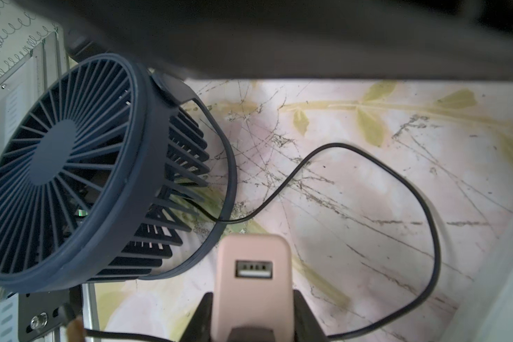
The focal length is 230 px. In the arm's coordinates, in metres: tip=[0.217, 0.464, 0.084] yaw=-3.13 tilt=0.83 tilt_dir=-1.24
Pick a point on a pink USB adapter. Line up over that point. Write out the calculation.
Pink USB adapter: at (253, 251)
Spot straight below the gripper: (250, 301)
Error right in the picture ≈ 0.008 m
Error up in the picture ≈ 0.018 m
Picture right, in the arm's axes = (cos(yaw), sin(yaw)) = (cos(-3.13), sin(-3.13)) = (-1.000, -0.012)
Picture up, in the arm's axes = (-sin(yaw), cos(yaw)) = (0.012, -1.000)
Move = error right × picture right + error up × picture up = 0.008 × (-1.000, -0.012) + 0.018 × (0.012, -1.000) = (-0.008, -0.018) m
Goal = tip + move = (0.217, 0.464) + (-0.008, -0.018) = (0.209, 0.446) m
Distance to move = √((-0.008)² + (-0.018)²) = 0.01970 m
Lined up before the move (within 0.02 m)? 0.01970 < 0.02, so yes
